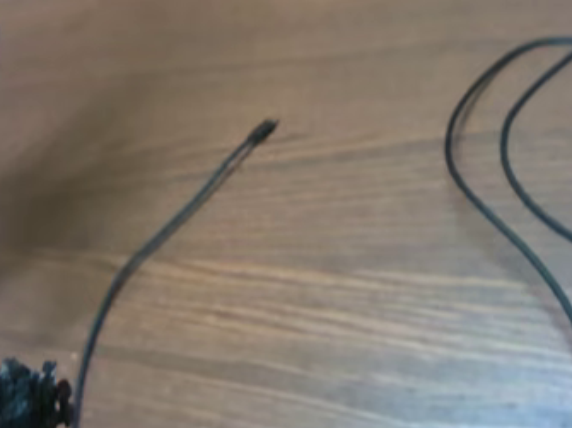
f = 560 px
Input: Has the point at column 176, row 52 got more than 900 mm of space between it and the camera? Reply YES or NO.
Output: NO
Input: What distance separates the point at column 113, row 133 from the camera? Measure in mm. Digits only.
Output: 553
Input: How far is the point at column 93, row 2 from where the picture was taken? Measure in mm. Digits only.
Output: 716
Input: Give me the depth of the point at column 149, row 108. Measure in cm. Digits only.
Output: 55.5
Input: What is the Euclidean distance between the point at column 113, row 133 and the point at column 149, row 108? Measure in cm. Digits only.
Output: 4.3
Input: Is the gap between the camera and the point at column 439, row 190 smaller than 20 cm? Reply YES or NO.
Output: NO
